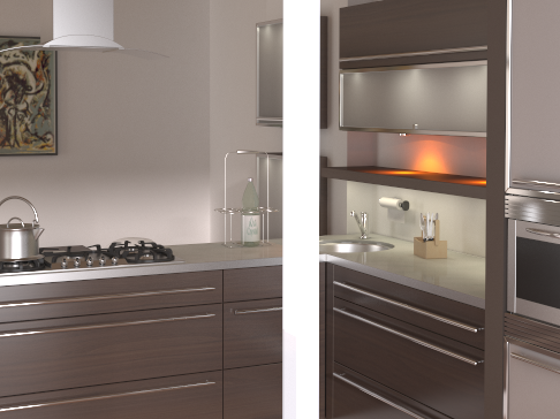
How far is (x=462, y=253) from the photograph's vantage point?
15.0 ft

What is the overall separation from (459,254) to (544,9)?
1.68 metres

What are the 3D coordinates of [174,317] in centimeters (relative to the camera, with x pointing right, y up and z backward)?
(-43, -44, -430)

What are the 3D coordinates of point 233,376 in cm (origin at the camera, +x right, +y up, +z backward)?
(-20, -72, -447)

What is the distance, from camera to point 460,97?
401 centimetres

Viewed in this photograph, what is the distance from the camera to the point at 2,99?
6893 millimetres

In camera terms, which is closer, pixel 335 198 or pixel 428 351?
pixel 428 351

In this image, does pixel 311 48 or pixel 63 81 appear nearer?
pixel 311 48

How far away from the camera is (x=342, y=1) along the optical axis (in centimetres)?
522

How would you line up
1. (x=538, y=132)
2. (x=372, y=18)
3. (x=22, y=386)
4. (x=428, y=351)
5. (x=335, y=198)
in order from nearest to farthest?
(x=538, y=132)
(x=428, y=351)
(x=22, y=386)
(x=372, y=18)
(x=335, y=198)

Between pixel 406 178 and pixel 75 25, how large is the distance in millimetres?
1537

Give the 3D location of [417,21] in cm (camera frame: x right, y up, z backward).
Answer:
(58, 80, -426)

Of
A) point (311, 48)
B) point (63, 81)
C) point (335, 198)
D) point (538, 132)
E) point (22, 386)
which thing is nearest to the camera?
point (311, 48)

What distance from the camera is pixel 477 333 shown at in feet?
11.6

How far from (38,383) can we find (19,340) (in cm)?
19

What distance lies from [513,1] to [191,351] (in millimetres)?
2052

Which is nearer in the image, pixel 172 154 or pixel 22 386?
pixel 22 386

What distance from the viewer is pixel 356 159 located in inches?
208

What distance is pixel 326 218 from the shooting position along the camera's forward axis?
5.49m

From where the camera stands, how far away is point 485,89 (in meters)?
3.85

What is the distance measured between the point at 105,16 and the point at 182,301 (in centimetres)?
123

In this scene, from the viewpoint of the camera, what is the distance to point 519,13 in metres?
3.19

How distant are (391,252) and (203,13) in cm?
339
